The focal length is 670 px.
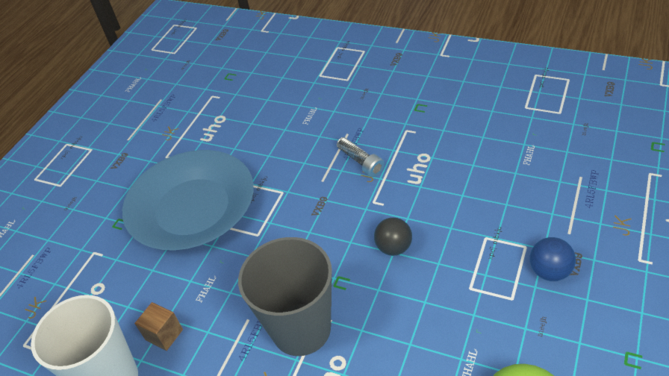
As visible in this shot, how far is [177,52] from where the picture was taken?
1.001m

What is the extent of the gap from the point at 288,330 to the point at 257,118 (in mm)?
370

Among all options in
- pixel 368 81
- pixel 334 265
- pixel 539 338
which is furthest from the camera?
pixel 368 81

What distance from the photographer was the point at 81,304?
60.0 centimetres

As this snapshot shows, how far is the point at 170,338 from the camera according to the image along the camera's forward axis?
0.653m

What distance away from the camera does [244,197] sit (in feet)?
2.492

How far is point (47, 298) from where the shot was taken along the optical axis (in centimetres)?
71.6

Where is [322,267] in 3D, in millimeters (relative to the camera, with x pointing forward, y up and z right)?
(610, -73, -11)

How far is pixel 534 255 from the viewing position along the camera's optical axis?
2.102 ft

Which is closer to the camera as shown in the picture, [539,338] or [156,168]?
[539,338]

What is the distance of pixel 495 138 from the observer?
0.798m

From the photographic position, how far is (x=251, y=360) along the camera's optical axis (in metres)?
0.636

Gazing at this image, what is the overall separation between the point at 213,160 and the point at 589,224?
43.4 centimetres

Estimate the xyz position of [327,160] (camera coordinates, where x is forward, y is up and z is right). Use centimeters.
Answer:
(80.8, 3.4, -0.9)

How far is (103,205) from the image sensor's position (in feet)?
2.628

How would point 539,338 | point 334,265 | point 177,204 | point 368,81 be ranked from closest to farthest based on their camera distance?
1. point 539,338
2. point 334,265
3. point 177,204
4. point 368,81

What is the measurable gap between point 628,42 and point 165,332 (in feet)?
5.464

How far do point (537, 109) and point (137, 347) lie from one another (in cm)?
54.0

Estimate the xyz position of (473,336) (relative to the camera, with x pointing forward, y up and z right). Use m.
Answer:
(0.626, -0.139, 0.131)

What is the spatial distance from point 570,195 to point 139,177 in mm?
496

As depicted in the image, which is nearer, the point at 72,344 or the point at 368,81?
the point at 72,344

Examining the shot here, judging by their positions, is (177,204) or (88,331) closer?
(88,331)

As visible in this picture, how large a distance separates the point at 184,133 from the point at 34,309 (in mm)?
288
